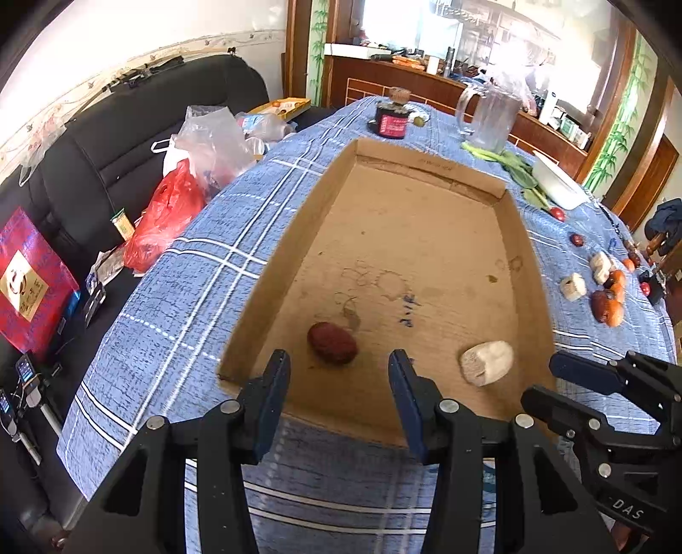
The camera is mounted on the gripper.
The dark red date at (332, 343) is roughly 32 millimeters across.
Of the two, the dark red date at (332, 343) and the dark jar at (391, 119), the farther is the dark jar.
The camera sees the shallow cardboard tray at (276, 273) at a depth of 167 millimeters.
